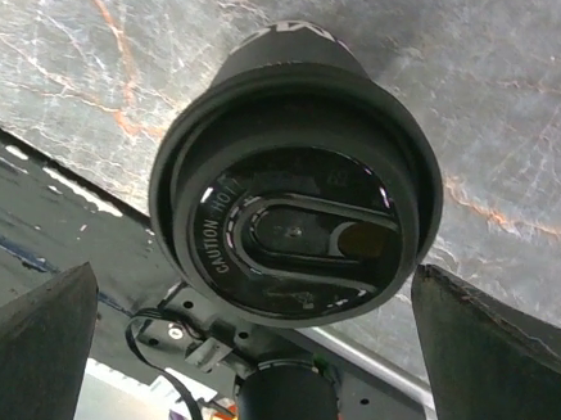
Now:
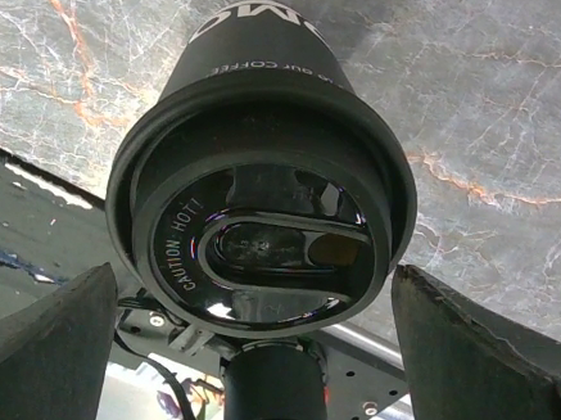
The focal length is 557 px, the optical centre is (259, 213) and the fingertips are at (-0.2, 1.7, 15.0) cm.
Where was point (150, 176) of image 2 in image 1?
[194, 156]
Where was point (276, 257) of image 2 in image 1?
[307, 244]
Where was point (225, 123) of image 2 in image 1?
[267, 111]
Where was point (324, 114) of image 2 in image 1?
[359, 108]
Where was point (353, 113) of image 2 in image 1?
[386, 107]
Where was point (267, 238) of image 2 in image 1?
[300, 224]
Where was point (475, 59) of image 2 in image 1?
[498, 87]
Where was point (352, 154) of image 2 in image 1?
[385, 144]
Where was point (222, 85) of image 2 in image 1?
[266, 74]
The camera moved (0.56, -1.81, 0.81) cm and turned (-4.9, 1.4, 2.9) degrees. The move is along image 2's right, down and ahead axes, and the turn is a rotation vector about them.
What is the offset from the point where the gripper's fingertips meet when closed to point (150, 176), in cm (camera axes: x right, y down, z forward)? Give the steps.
Same point in image 1: (194, 156)
Lens distortion: small
Corrected for the turn = (194, 156) rotated by (4.9, -1.4, -2.9) degrees = (175, 111)
Shift in y = 111 - 176 = -65 px
Pixels from centre = 111 - 213 = -102 px
Depth = (focal length * move down - pixels from centre * move ahead) / shift = (557 * (-1.81) - (-102) * 0.81) / (-65) = (-1008.17 - (-82.62)) / (-65) = -925.55 / (-65) = 14.2 cm
Right of the camera = (x - centre x) * depth / focal length = (150 - 259) * 14.2 / 557 = -2.8 cm
Down from the camera = (y - centre y) * depth / focal length = (176 - 213) * 14.2 / 557 = -0.9 cm
Offset = (right, down, depth) - fingertips = (-2.8, -0.9, 14.2) - (-0.2, 1.7, 15.0) = (-2.6, -2.6, -0.8) cm
Between the fingers? no
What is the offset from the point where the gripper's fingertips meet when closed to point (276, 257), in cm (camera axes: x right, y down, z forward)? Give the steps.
Same point in image 1: (307, 244)
Lens distortion: small
Corrected for the turn = (307, 244) rotated by (4.9, -1.4, -2.9) degrees = (294, 194)
Shift in y = 194 - 257 = -63 px
Pixels from centre = 194 - 213 = -19 px
Depth = (focal length * move down - pixels from centre * move ahead) / shift = (557 * (-1.81) - (-19) * 0.81) / (-63) = (-1008.17 - (-15.39)) / (-63) = -992.78 / (-63) = 15.8 cm
Right of the camera = (x - centre x) * depth / focal length = (276 - 259) * 15.8 / 557 = 0.5 cm
Down from the camera = (y - centre y) * depth / focal length = (257 - 213) * 15.8 / 557 = 1.2 cm
Offset = (right, down, depth) - fingertips = (0.5, 1.2, 15.8) - (-0.2, 1.7, 15.0) = (0.7, -0.5, 0.8) cm
Between the fingers? maybe
